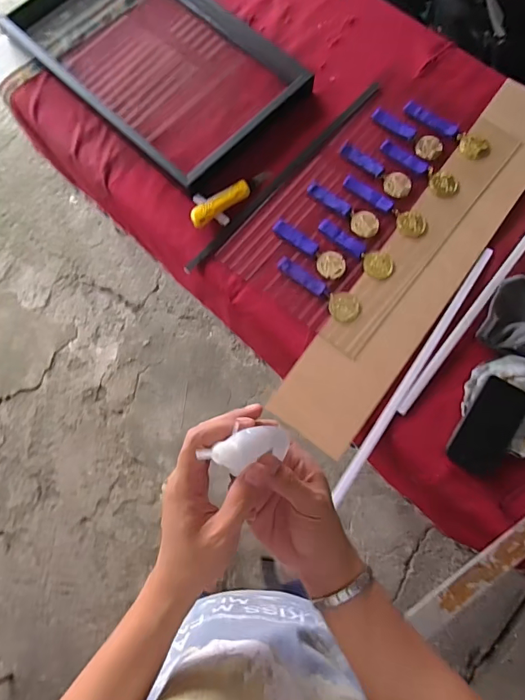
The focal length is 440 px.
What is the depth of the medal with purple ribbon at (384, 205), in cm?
79.3
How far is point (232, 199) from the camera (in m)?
0.791
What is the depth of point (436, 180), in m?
0.804
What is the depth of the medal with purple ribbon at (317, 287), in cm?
75.5
